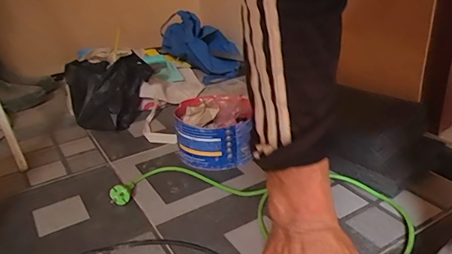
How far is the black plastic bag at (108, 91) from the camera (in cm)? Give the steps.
Edges: (64, 72), (153, 72)
True span ≈ 23.7 cm
Span in pixels = 153 - 64 = 89 px
Focal length ≈ 390 px
Distance = focal length × true span / span in pixels = 390 × 23.7 / 89 = 103.9 cm
